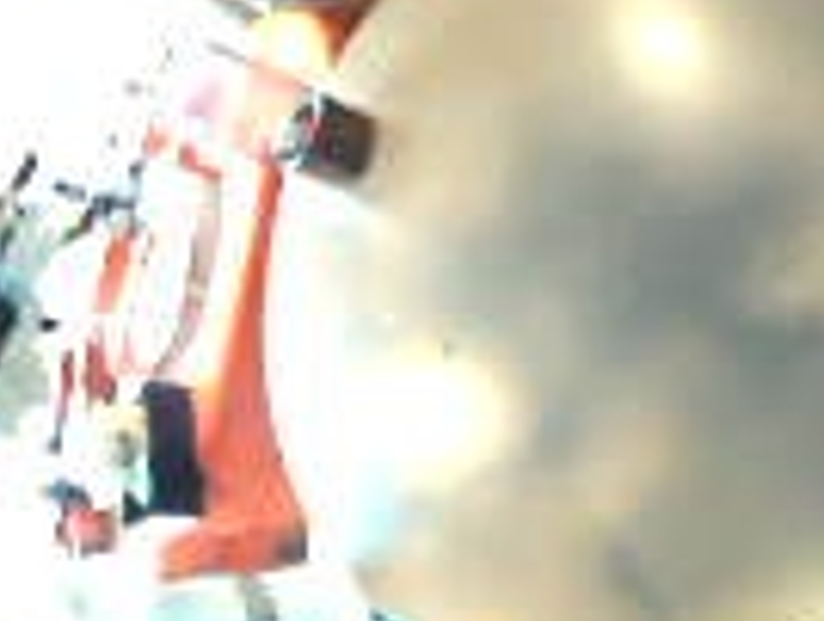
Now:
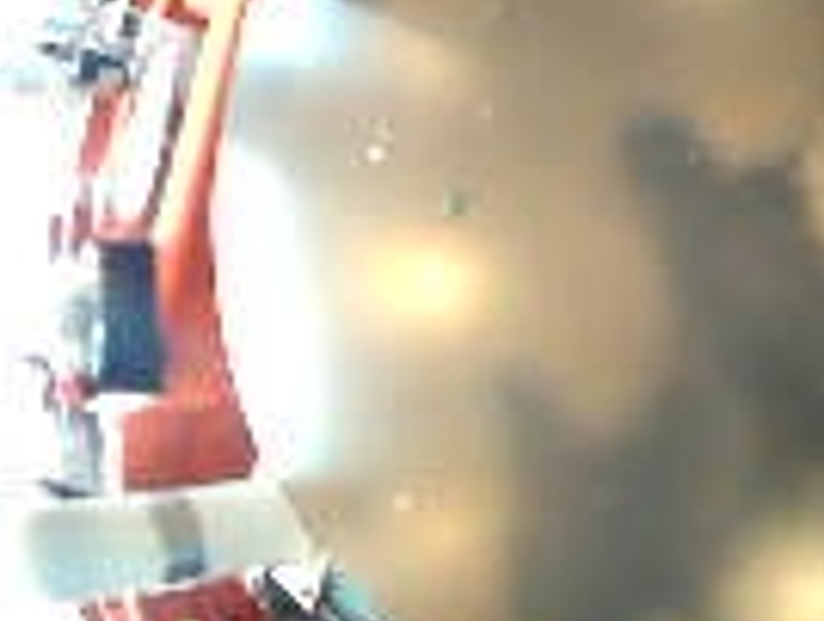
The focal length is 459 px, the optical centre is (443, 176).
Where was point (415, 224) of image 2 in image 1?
[428, 369]
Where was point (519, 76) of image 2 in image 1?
[483, 276]
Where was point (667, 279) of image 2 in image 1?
[568, 391]
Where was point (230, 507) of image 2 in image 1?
[299, 587]
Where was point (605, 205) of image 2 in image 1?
[534, 352]
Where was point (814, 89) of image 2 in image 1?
[637, 281]
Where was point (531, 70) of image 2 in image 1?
[489, 272]
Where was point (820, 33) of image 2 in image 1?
[640, 248]
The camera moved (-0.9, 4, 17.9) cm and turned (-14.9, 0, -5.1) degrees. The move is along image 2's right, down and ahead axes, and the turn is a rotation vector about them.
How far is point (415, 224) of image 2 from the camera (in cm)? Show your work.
In image 1: (428, 369)
Lens distortion: too large to triangulate
Estimated depth: about 28.3 cm
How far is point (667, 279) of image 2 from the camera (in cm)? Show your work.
In image 1: (568, 391)
Lens distortion: too large to triangulate
Estimated depth: about 17.9 cm
